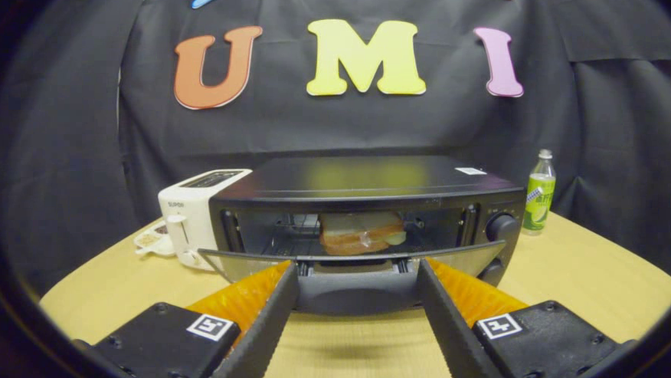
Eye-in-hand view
<question>How far is point (150, 140) located from point (171, 67), in m?</question>
<answer>They're about 0.295 m apart.</answer>
<question>What is the distance between point (473, 333) and point (462, 141), measured point to point, in m?</question>
<answer>approx 0.726 m</answer>
<question>How much further from the camera does point (462, 141) appear to be than point (399, 208), in m?</question>
<answer>0.457 m more distance.</answer>
